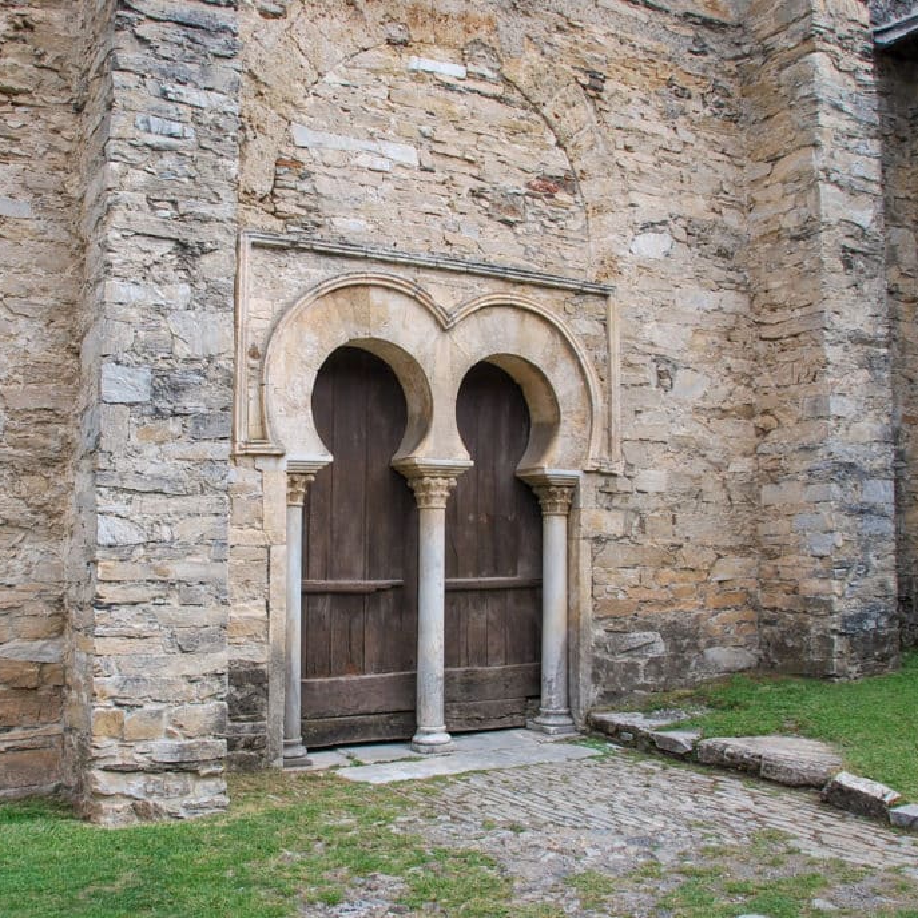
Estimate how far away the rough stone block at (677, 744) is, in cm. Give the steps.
Endpoints: (649, 735), (698, 741)
Actual span ≈ 31.3 cm
Span in pixels = √((698 − 649)² + (741 − 735)²) = 49 px
Focal length ≈ 1020 px
Depth = focal length × actual span / span in pixels = 1020 × 31.3 / 49 = 651.6 cm
